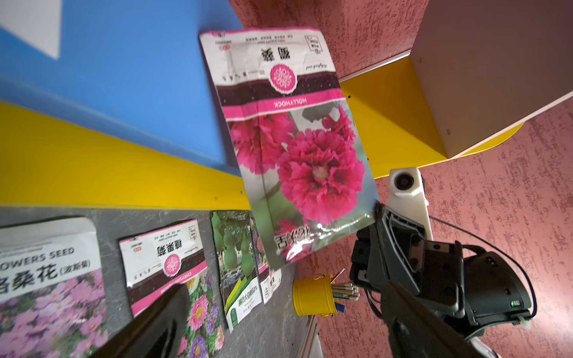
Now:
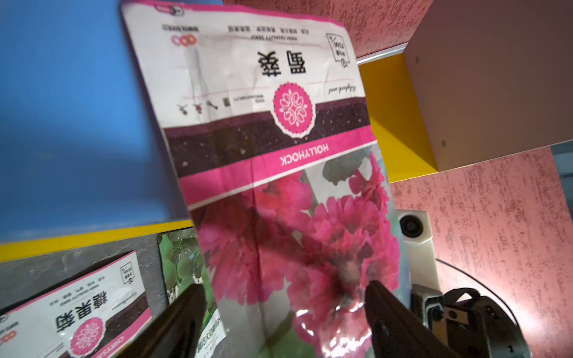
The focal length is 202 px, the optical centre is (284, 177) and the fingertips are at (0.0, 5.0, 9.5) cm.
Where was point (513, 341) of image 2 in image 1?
[512, 287]
